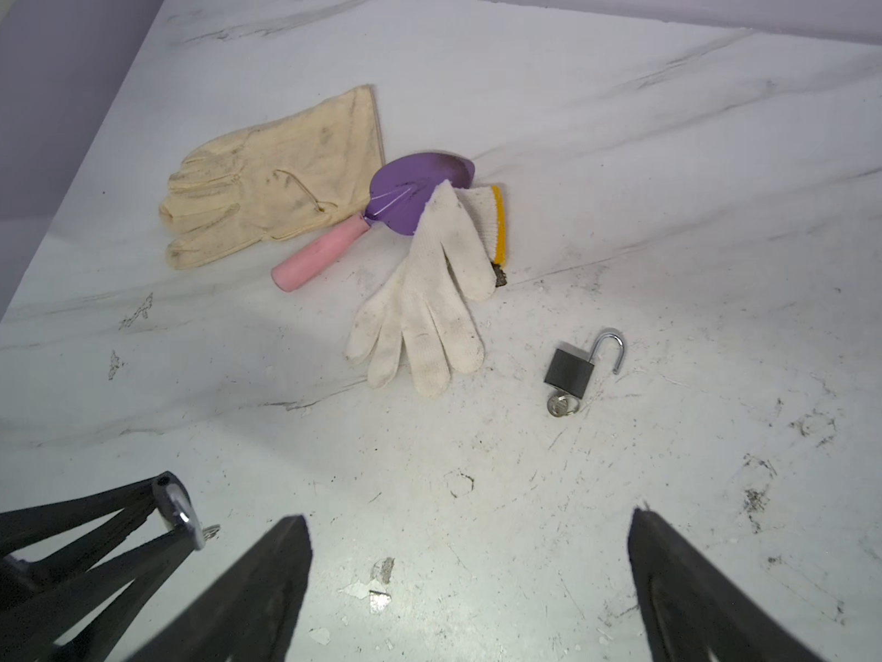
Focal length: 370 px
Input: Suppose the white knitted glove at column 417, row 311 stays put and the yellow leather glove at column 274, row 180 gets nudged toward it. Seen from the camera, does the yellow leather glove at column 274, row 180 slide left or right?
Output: right
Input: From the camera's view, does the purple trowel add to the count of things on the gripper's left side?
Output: yes
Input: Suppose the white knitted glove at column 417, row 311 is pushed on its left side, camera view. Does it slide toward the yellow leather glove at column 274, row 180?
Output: no
